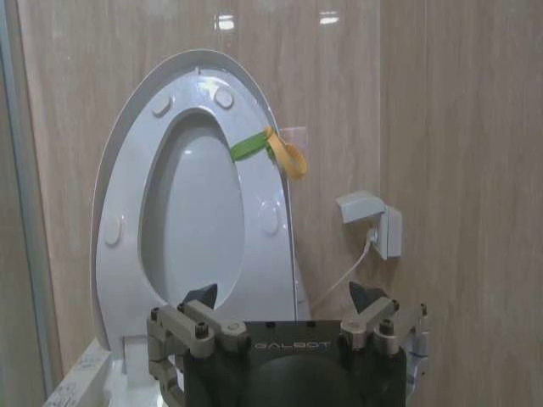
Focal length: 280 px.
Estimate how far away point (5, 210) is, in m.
0.769
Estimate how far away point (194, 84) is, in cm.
56.6
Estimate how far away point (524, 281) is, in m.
0.393
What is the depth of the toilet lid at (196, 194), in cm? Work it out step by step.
Actual span ≈ 36.5 cm
Opposite edges: (93, 203), (286, 187)
Span in pixels = √((286 - 93)² + (203 - 187)²) = 194 px
Depth = focal length × actual span / span in pixels = 280 × 36.5 / 194 = 52.7 cm
